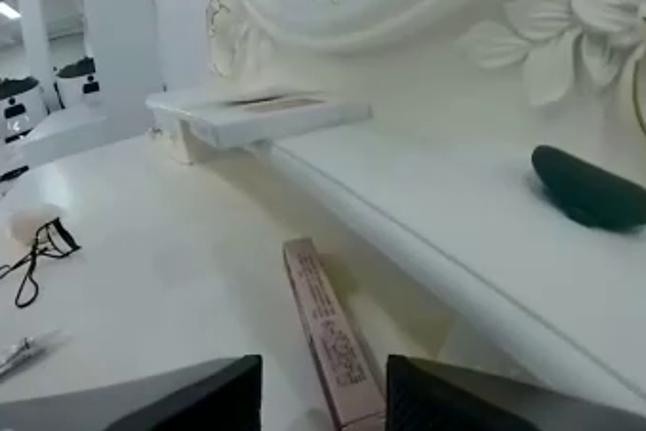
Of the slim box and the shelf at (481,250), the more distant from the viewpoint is the slim box.
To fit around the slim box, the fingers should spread 23 mm.
